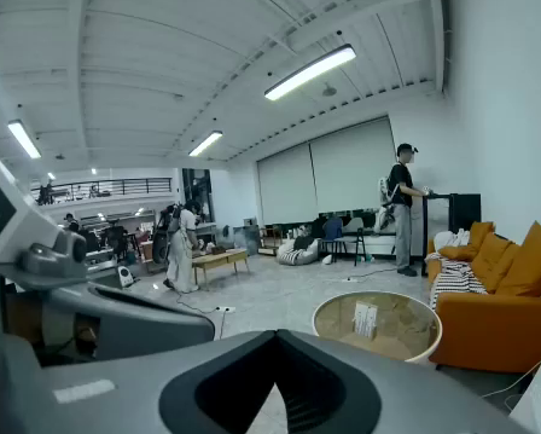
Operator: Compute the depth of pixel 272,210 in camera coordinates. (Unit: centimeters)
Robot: 489.4
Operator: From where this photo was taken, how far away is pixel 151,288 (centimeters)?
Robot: 271.6
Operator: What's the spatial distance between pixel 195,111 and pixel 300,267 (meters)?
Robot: 3.232
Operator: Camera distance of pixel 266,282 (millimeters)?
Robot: 2562
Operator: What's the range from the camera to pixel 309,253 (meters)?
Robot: 3.328
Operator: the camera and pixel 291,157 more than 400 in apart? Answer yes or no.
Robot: No
